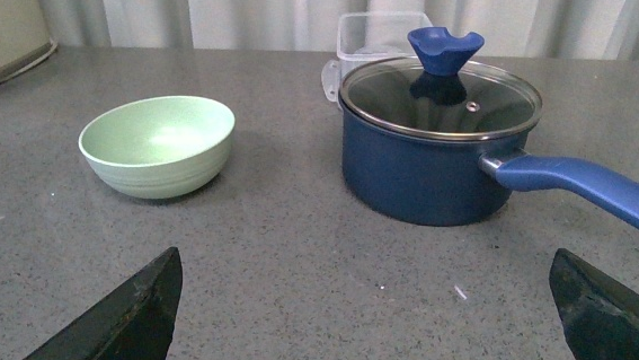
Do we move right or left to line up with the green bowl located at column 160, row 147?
left
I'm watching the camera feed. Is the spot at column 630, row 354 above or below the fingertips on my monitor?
below
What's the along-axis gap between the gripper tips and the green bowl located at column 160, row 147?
12.8 inches
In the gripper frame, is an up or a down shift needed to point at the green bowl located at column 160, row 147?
down
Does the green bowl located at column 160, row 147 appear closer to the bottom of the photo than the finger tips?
no
